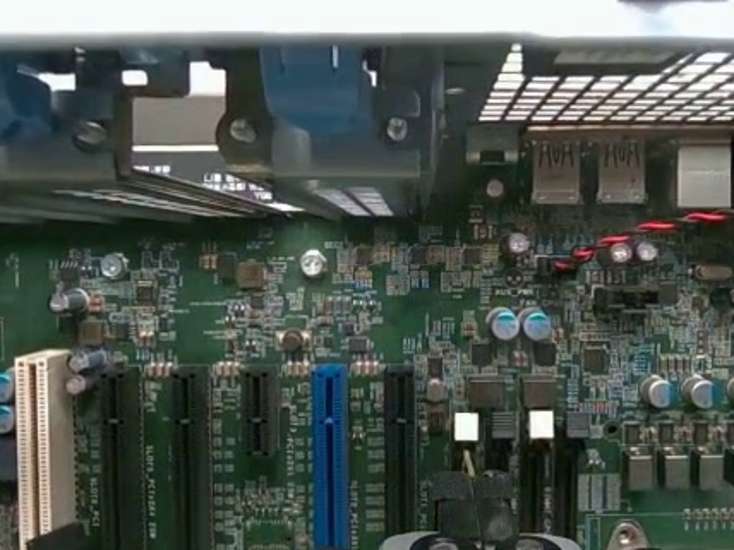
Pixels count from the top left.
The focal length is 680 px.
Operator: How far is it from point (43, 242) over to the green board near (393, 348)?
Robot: 10.8 cm
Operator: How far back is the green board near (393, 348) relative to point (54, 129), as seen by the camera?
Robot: 10.9 cm
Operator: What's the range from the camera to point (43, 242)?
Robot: 20.8 cm
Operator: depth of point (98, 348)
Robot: 20.7 cm
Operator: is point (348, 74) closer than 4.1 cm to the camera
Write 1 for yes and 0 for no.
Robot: 0
